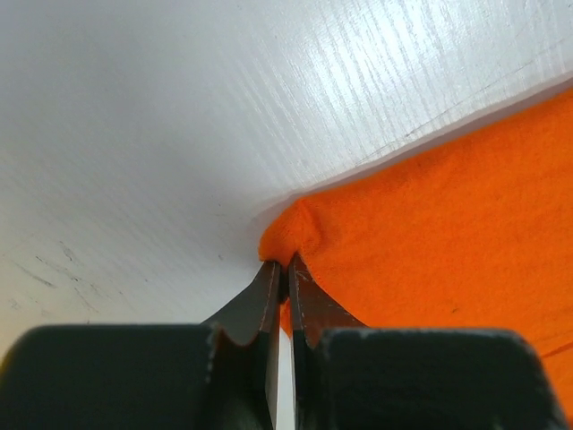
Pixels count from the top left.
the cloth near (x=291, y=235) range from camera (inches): 5.4
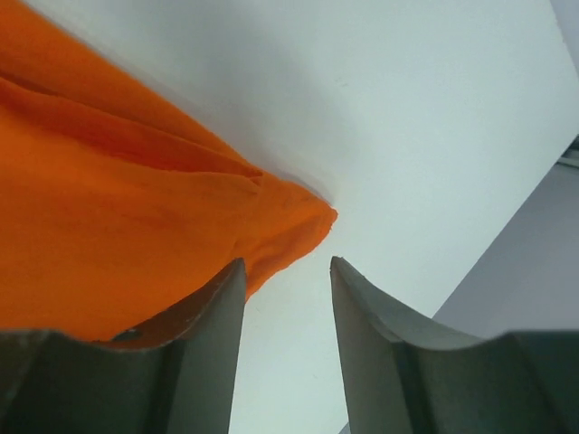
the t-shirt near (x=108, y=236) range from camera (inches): 6.4
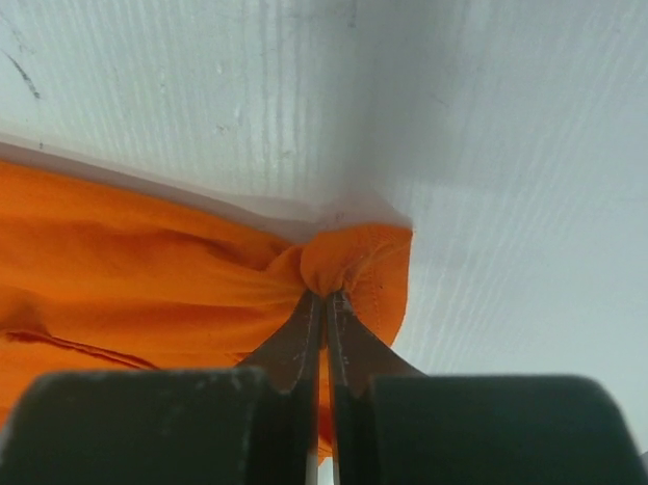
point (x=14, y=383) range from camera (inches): 8.5
